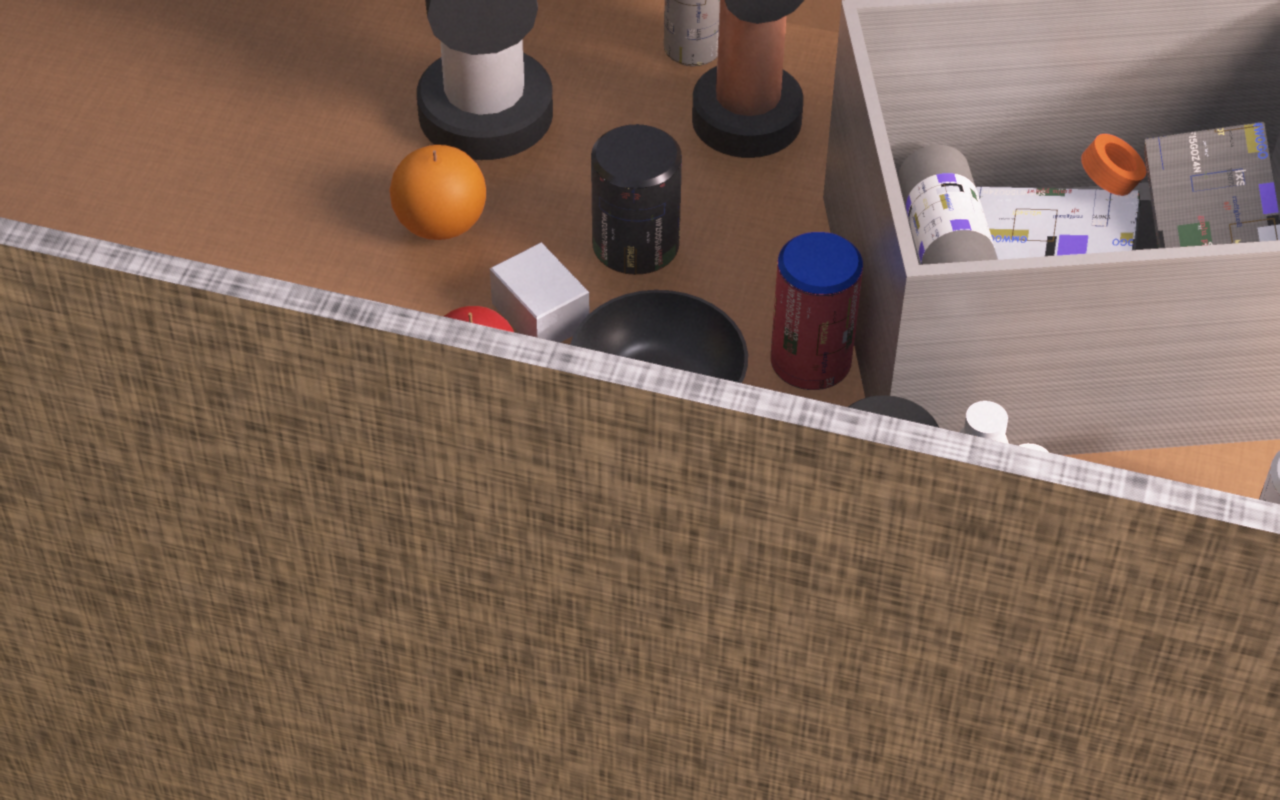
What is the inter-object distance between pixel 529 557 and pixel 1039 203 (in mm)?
653

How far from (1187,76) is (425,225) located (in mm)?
645

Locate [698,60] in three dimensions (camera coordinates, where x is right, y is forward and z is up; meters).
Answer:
(0.053, 2.076, 0.308)

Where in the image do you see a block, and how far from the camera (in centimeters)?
(539,295), 184.2 centimeters

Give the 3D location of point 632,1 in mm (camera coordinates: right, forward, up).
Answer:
(-7, 2144, 374)

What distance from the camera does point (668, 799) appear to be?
1632 millimetres

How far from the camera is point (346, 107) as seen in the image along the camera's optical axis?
2048 millimetres

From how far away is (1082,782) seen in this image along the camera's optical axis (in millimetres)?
1465

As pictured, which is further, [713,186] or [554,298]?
[713,186]

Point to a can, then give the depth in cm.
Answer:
(636, 198), 184.4 cm

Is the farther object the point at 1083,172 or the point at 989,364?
the point at 1083,172

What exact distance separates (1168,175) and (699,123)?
0.414 m

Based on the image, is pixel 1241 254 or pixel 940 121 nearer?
pixel 1241 254

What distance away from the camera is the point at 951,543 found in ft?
4.327

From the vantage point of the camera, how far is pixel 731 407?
128.6cm

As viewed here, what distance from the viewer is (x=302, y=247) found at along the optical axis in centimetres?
193.6

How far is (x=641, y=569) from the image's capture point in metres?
1.428

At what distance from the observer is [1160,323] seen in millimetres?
1685

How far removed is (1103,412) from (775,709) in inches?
16.46
